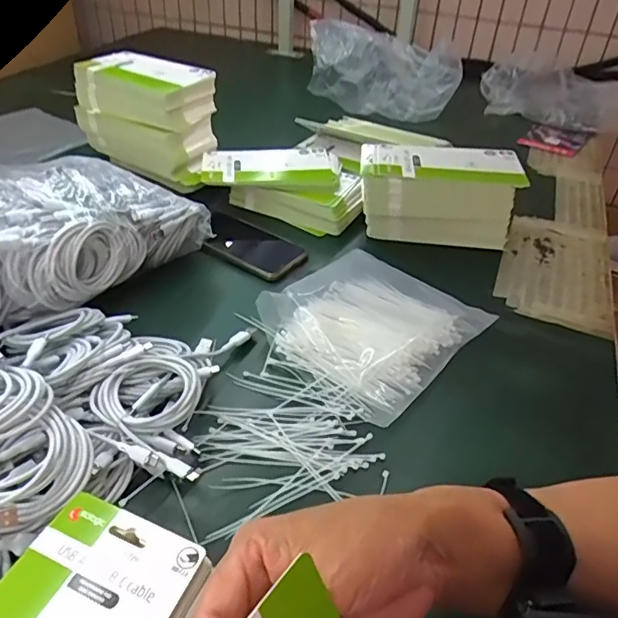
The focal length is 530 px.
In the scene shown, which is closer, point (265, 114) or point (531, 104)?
point (531, 104)

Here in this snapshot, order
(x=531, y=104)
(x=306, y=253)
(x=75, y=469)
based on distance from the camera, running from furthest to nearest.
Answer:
(x=531, y=104)
(x=306, y=253)
(x=75, y=469)

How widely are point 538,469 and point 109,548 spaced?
419 mm

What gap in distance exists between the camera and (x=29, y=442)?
382 mm

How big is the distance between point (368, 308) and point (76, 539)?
346 millimetres

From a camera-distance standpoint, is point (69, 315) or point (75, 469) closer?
point (75, 469)

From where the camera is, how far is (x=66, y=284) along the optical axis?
499 mm

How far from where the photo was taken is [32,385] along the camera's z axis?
0.400 m

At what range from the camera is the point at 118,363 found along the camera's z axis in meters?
0.444

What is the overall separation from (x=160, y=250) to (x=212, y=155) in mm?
209

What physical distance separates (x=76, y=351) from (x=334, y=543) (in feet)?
0.992

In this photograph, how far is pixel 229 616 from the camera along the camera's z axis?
238 millimetres

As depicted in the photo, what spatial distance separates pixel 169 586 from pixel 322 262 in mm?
406

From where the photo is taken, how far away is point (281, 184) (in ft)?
2.298

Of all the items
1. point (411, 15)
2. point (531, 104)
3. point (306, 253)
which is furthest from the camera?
point (411, 15)

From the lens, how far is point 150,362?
0.452m

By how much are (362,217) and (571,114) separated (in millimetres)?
491

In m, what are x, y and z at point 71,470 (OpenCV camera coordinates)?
(-0.168, 0.115, 0.377)

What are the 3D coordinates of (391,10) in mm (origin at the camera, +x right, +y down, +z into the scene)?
(184, -668, 1190)

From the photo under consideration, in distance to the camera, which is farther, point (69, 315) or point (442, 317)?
point (442, 317)

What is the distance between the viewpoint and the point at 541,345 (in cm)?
55.2

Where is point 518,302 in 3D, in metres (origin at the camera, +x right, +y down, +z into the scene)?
(0.237, -0.007, 0.601)

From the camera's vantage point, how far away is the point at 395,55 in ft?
3.222
